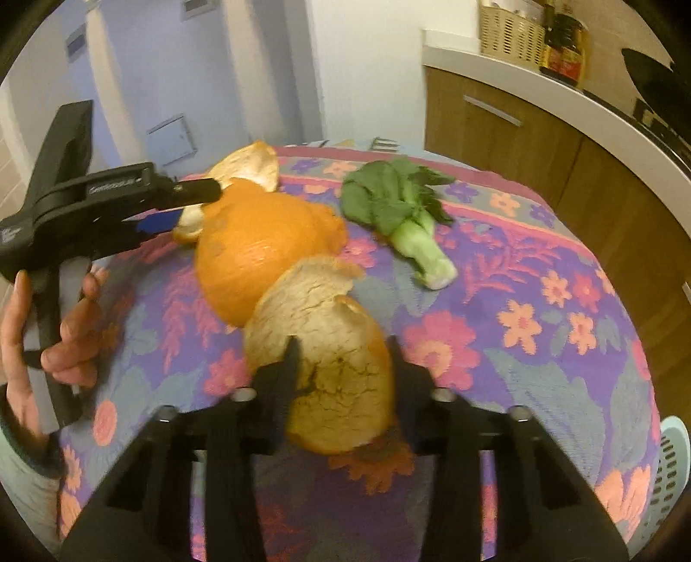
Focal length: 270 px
Between the larger orange peel seen at (259, 255) and the spot at pixel (556, 357), what's the distance (centimeters)? Digits only.
17
Which is the far one, the spot at pixel (321, 266) or the spot at pixel (374, 221)?
spot at pixel (374, 221)
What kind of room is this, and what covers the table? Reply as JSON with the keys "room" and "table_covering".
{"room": "kitchen", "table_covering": "purple floral tablecloth"}
Tell me which of the larger orange peel seen at (259, 255) and the green vegetable seen at (402, 212) is more distant from the lens.
green vegetable
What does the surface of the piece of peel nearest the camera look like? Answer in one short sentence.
It is pale and dry-looking, with cracks running across it.
Does the spot at pixel (390, 372) sit beyond the 4 centimetres mark from the camera?
Yes
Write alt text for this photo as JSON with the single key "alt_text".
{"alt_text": "A black gripper reaches toward pieces of peel, an orange fruit and a leafy green vegetable on a flowered cloth, while a hand at the left holds another black tool."}
